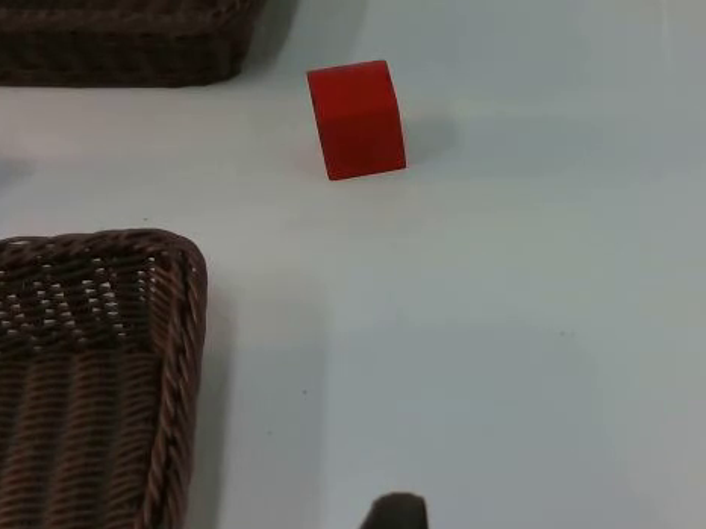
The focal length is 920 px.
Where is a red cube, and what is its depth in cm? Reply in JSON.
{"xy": [353, 96], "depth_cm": 53.7}
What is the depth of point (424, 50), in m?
0.651
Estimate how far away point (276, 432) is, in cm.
45.2
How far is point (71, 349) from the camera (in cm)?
47.7
